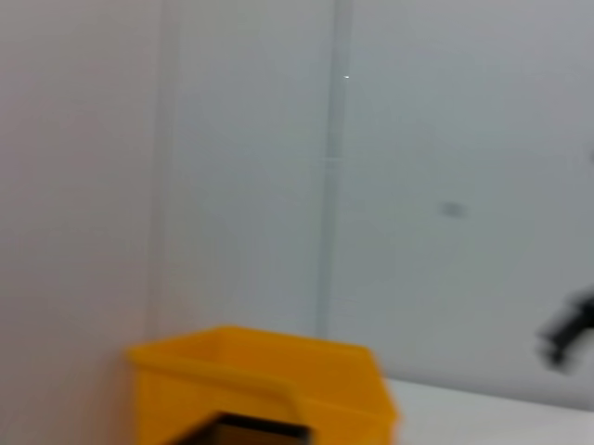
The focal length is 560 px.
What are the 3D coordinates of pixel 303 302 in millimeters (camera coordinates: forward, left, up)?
(893, -19, -123)

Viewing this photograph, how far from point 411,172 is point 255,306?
0.309 m

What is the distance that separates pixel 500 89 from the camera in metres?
0.797

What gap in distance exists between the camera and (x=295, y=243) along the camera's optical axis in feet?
2.826

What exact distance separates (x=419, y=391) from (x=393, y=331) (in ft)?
0.356

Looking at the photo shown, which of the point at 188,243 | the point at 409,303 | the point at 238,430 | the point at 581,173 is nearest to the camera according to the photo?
the point at 238,430

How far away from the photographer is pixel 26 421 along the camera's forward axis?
1.527ft

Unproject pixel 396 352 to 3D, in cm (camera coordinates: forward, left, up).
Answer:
(86.1, -16.1, -19.4)

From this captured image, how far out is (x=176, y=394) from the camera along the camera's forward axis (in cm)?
48.8

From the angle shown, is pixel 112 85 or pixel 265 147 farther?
pixel 265 147

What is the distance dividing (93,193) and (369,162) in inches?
18.96

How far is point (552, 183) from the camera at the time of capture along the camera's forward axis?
768mm

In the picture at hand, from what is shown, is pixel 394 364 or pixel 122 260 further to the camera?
pixel 394 364

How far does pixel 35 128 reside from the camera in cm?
45.8

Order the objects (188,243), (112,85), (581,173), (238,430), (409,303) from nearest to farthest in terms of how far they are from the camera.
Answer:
(238,430)
(112,85)
(188,243)
(581,173)
(409,303)

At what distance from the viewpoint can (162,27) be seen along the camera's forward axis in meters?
0.584

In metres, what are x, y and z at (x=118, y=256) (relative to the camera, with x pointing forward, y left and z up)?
(0.543, 0.165, -0.030)

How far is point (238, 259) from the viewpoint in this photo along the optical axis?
0.727 metres

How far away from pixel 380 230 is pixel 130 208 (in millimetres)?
436

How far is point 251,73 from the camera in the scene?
2.411 ft

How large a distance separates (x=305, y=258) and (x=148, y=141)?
15.27 inches

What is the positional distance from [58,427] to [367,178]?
1.845 ft

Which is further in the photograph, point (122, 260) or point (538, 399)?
point (538, 399)
